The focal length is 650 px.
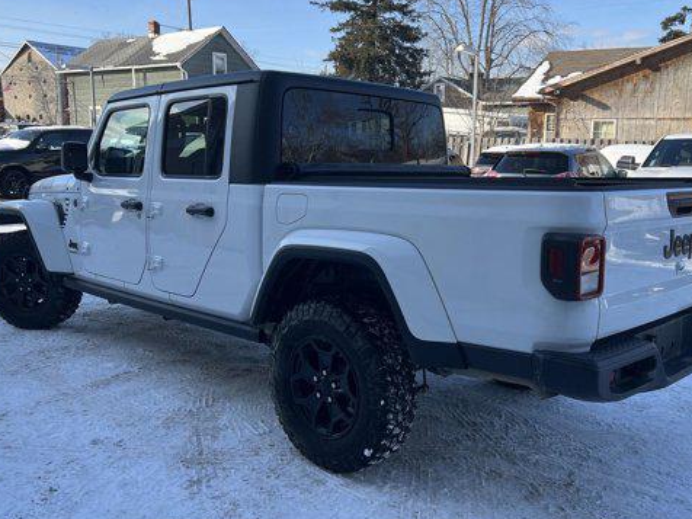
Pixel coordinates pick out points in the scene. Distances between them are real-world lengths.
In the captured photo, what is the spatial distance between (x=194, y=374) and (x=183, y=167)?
4.98 feet

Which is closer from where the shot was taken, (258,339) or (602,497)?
(602,497)

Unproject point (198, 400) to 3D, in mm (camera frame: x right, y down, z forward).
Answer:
(-915, 877, 4119)

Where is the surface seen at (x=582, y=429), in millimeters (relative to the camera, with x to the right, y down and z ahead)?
(1369, 985, 3730)

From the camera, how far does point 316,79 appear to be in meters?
3.68

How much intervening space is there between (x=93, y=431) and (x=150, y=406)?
417mm

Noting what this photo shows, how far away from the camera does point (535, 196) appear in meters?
2.35

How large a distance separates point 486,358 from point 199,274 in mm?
1856

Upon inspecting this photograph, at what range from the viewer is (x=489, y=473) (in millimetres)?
3232

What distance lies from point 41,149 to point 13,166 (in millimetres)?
763

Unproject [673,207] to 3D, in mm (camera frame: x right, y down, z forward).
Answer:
(1421, -227, 2769)

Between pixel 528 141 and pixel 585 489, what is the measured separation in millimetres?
24160

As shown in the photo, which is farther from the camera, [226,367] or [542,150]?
[542,150]

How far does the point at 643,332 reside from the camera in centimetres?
272

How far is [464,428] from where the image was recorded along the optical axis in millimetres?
3753

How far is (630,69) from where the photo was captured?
22118mm

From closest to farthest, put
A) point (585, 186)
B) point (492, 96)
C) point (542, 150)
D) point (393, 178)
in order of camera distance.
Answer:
1. point (585, 186)
2. point (393, 178)
3. point (542, 150)
4. point (492, 96)

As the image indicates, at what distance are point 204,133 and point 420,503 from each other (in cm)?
228

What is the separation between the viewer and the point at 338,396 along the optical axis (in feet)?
10.3

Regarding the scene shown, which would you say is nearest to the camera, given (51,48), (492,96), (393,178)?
(393,178)

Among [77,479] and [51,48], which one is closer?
[77,479]

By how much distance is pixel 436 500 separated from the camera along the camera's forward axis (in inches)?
117

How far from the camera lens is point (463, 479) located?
3.18 metres
